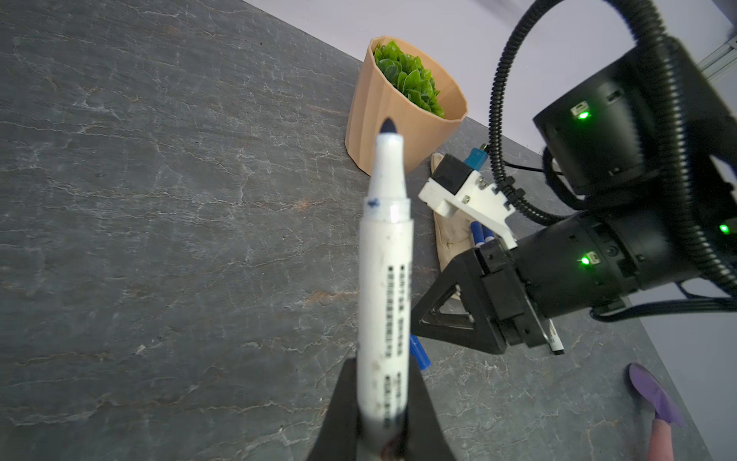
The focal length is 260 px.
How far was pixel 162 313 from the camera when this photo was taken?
0.19m

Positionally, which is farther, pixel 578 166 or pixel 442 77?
pixel 442 77

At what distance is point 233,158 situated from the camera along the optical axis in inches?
11.14

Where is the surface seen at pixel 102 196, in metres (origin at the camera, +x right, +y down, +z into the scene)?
(-0.222, -0.023, 0.212)

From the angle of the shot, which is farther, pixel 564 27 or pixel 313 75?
pixel 564 27

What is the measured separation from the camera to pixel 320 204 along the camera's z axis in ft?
1.00

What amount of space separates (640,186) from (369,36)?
0.50 metres

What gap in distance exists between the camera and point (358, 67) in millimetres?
497

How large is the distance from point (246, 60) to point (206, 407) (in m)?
0.39

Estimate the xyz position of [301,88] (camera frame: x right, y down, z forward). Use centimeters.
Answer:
(-11.0, -19.6, 39.2)

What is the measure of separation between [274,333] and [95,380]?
0.11 metres

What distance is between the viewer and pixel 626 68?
0.426 feet

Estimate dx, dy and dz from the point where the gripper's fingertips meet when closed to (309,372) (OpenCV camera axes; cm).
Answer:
(-5.3, 6.3, 12.3)

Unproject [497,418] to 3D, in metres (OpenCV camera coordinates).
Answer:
(0.130, 0.189, 0.273)

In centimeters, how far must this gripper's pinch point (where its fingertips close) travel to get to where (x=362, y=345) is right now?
3.7

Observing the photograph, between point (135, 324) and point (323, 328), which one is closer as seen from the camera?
point (135, 324)

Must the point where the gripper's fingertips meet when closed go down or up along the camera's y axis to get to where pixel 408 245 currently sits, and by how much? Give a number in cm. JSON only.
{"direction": "up", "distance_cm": 4.7}

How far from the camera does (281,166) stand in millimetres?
306

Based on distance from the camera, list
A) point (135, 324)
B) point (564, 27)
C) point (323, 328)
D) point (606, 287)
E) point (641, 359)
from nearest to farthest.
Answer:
point (606, 287)
point (135, 324)
point (323, 328)
point (641, 359)
point (564, 27)

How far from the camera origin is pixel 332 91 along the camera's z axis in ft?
1.39

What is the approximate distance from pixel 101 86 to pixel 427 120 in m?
0.33

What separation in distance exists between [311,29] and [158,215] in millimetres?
422

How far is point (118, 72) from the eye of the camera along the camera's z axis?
271mm

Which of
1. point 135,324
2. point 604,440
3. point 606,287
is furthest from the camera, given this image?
point 604,440

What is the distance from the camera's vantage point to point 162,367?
17.9 centimetres

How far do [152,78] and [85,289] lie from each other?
225mm

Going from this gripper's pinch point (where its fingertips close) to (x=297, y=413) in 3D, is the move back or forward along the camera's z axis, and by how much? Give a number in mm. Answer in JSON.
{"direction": "forward", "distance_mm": 106}
